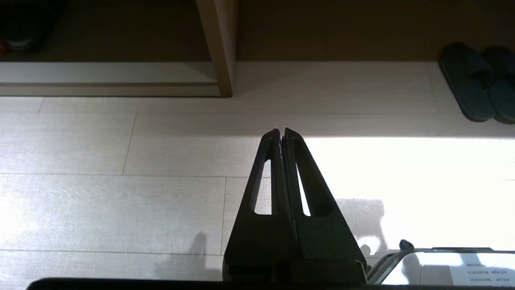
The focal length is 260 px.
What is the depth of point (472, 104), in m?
0.740
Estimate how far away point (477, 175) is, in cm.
68.6
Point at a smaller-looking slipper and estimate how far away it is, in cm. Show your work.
Pixel: (467, 71)
Edges: (454, 43), (491, 117)
Size in pixels = √((491 - 454)² + (117 - 43)²) = 83 px
True size ≈ 25.2 cm
Distance from the camera = focal length × true size / size in pixels = 260 × 25.2 / 83 = 78.9 cm
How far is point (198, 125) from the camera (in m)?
0.765
